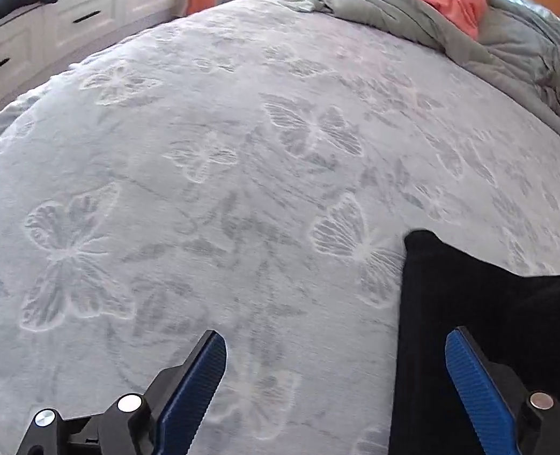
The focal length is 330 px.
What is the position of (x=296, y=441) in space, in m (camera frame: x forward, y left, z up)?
(0.182, -0.006, -0.136)

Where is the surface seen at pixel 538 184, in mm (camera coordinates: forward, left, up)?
(521, -514, 97)

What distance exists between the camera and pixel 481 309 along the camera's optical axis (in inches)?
9.78

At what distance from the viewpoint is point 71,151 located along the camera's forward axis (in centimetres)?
28.5

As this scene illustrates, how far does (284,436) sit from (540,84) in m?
1.578

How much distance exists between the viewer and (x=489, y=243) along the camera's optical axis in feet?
1.154

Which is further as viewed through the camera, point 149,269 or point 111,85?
point 111,85

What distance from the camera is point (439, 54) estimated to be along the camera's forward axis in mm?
926

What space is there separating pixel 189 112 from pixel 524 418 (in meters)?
0.392

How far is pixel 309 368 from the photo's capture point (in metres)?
0.216

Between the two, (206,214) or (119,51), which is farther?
(119,51)

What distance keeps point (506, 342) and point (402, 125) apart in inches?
14.22

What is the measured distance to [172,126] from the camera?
1.112 feet

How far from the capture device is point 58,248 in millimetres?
225

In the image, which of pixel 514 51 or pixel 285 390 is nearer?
pixel 285 390

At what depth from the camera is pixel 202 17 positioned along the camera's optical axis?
1.914ft

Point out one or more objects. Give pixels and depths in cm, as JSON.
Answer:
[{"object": "black pants", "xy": [426, 370], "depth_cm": 21.3}, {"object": "grey butterfly bedspread", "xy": [206, 187], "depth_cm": 29.8}, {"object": "rumpled grey duvet", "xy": [523, 31], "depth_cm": 102.3}]

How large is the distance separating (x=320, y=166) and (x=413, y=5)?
889mm
